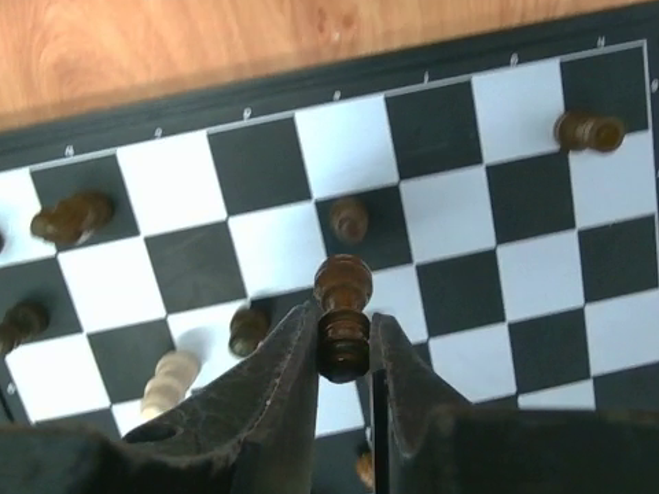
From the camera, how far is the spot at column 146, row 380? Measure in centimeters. 26.1 cm
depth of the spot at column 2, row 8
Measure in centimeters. 24.1 cm
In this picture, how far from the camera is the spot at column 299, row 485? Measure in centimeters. 10.4 cm
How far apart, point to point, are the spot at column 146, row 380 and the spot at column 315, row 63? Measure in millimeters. 154 mm
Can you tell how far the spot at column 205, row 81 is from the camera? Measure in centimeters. 24.9 cm
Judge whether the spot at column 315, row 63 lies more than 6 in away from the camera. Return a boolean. true
